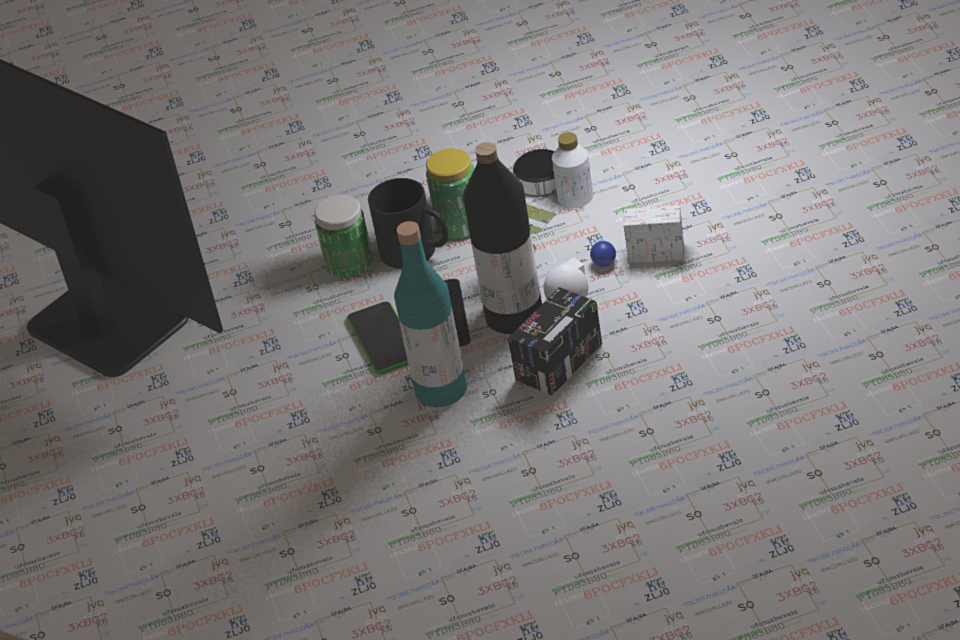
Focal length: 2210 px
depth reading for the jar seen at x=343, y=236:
336 cm.
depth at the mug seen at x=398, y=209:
345 cm.
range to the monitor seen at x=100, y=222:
321 cm.
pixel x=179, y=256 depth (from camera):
311 cm.
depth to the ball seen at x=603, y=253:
333 cm.
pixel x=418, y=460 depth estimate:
310 cm.
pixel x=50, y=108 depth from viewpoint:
311 cm.
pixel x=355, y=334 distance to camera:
331 cm.
